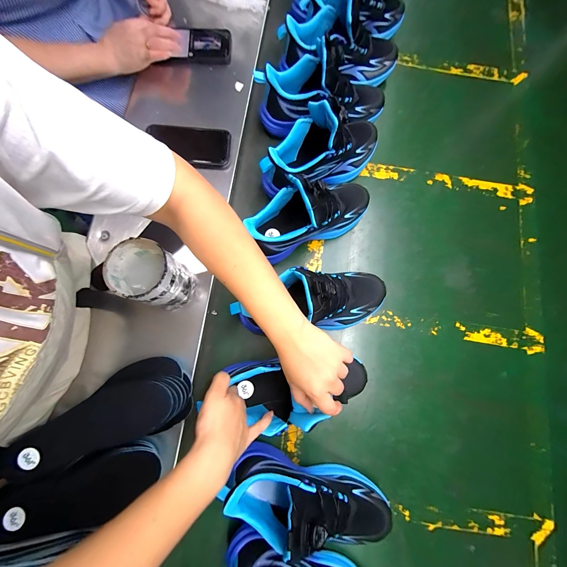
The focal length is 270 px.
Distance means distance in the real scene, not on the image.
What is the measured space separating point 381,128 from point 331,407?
575 millimetres

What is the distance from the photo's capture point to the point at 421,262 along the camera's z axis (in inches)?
20.20

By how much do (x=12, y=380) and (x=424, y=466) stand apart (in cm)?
54.5

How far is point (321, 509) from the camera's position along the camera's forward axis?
1.080ft

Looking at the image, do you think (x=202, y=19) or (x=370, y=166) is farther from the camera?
(x=202, y=19)

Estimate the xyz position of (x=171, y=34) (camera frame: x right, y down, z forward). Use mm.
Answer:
(-216, -477, 509)

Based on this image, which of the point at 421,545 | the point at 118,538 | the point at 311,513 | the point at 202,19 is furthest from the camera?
the point at 202,19

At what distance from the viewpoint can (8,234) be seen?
189 mm

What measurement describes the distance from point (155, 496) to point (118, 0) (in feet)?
3.043

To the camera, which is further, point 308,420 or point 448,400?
point 448,400

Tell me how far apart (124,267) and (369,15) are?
67.9 cm

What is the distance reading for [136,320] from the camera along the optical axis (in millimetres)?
502

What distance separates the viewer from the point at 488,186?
54.2cm

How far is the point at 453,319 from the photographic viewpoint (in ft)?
1.591

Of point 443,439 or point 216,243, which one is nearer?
point 216,243

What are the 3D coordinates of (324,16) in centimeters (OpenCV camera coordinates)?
(7.7, -50.4, 50.0)

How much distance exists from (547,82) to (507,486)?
2.901 feet

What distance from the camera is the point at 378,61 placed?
0.539m

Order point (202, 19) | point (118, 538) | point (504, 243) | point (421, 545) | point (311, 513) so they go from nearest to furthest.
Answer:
point (118, 538) < point (311, 513) < point (421, 545) < point (504, 243) < point (202, 19)

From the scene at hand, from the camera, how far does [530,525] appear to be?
1.381 ft

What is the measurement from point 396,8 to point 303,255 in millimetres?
567

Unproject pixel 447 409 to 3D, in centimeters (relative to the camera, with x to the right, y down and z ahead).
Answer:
(27.8, 21.4, 45.0)

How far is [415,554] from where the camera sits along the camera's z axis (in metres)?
0.419
